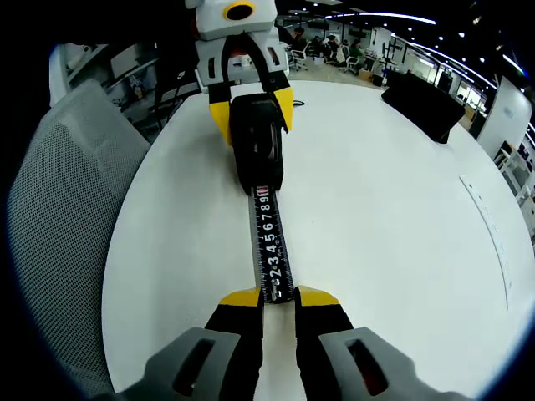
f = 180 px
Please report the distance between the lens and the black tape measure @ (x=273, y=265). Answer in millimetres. It's roughly 129 millimetres from the lens.
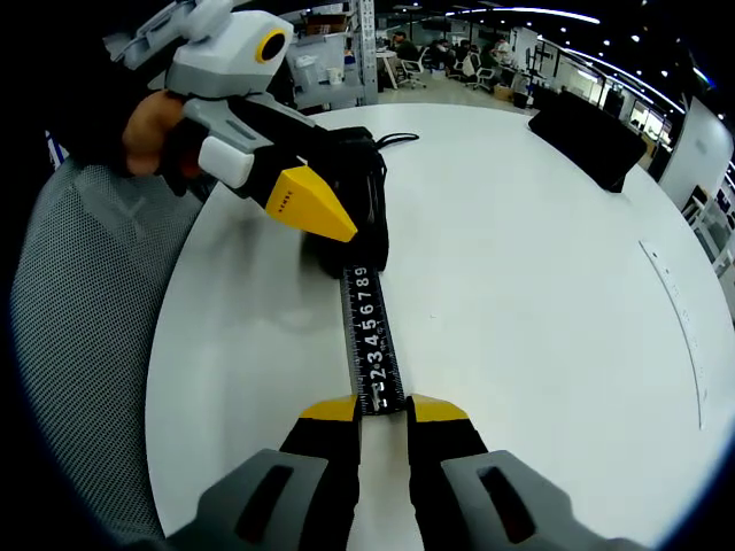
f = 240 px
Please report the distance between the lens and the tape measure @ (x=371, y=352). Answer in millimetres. It's roughly 127 millimetres from the lens.
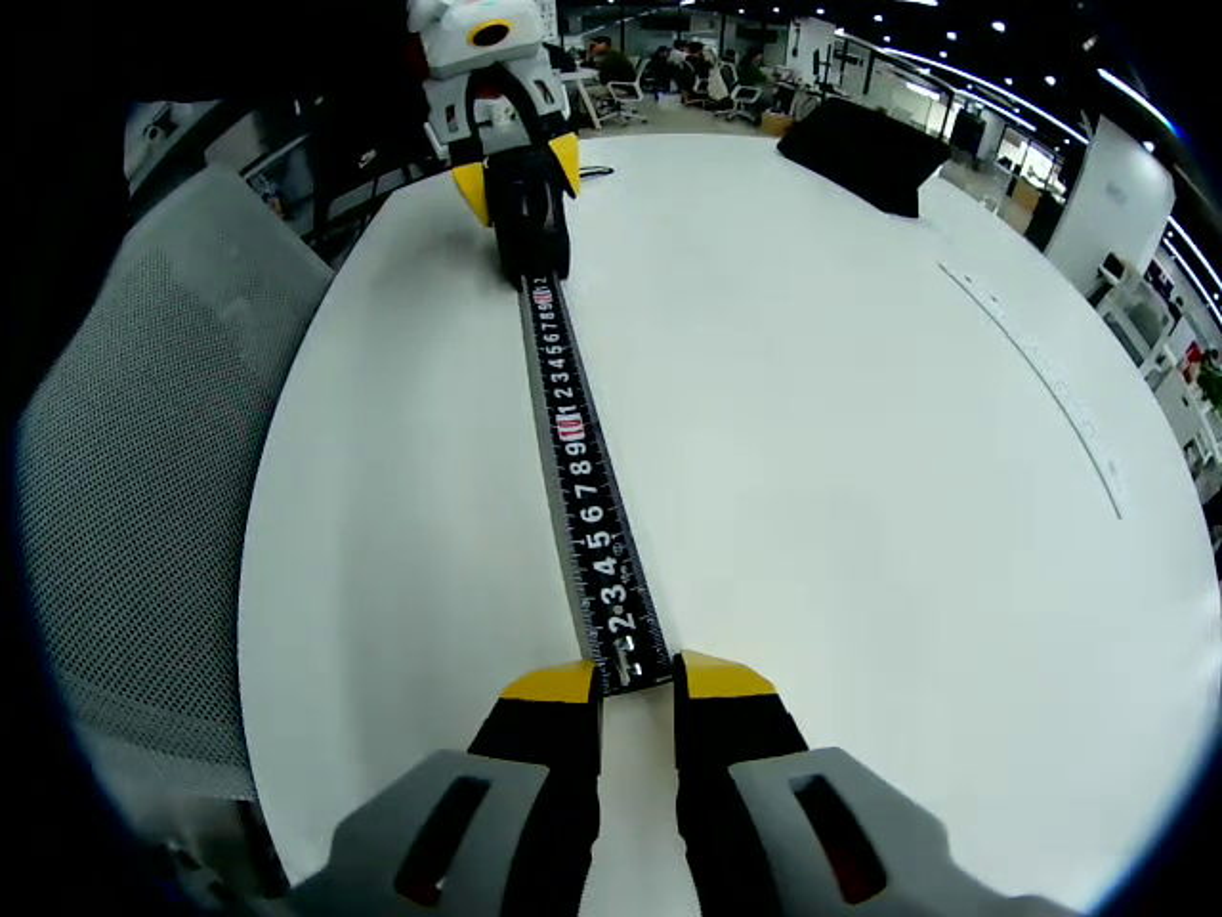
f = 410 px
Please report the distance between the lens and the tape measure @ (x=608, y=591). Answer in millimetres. It's roughly 132 millimetres from the lens.
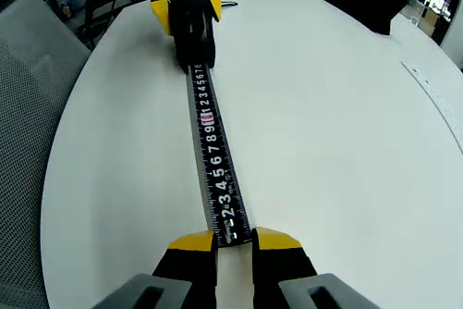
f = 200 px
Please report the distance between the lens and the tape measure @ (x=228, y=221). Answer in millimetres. It's roughly 122 millimetres from the lens.
